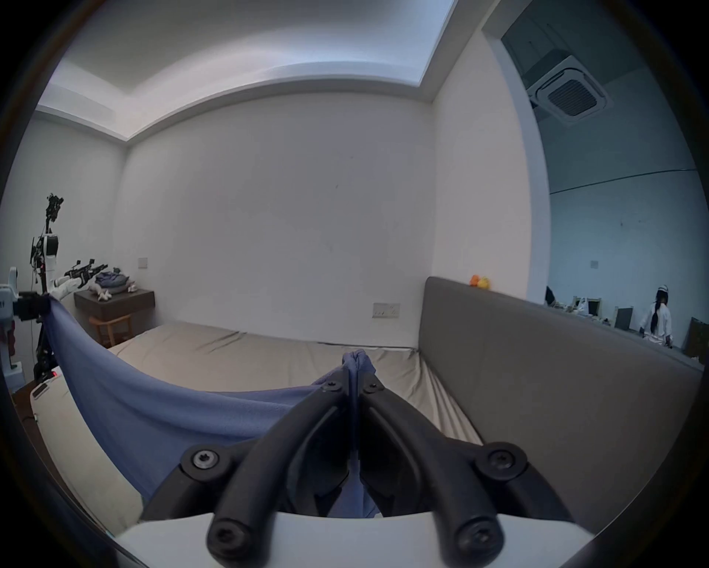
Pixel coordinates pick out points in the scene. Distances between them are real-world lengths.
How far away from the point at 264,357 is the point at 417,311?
1000mm

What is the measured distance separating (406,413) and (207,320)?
173.4 cm

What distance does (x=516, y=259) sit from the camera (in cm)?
56.2

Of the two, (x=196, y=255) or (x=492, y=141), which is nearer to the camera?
(x=492, y=141)

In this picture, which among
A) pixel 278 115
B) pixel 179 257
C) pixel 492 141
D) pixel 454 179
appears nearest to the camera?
pixel 492 141

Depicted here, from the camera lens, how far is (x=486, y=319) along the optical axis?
0.616 meters

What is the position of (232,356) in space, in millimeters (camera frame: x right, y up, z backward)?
(-692, -408, -1012)

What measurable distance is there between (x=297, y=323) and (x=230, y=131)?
1587 millimetres

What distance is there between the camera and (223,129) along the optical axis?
45.44 inches

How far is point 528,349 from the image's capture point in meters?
0.403

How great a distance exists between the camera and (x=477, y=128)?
2.280ft

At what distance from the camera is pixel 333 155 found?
48.19 inches

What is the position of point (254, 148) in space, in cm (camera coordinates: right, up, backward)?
(-71.7, 97.8, -119.5)

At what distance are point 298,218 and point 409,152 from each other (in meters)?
0.882

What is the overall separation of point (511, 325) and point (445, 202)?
2.916 feet

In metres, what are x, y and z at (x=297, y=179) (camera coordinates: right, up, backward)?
(-0.374, 0.693, -1.241)

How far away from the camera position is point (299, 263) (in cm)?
131.3

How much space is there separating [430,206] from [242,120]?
5.195ft

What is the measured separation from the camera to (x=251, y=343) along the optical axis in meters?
1.213

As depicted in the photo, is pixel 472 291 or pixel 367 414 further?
pixel 472 291

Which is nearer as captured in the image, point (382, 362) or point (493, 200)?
point (493, 200)

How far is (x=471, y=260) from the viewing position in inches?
33.78

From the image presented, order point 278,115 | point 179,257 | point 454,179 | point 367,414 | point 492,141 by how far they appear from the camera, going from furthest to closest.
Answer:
point 179,257 > point 278,115 > point 454,179 > point 492,141 > point 367,414
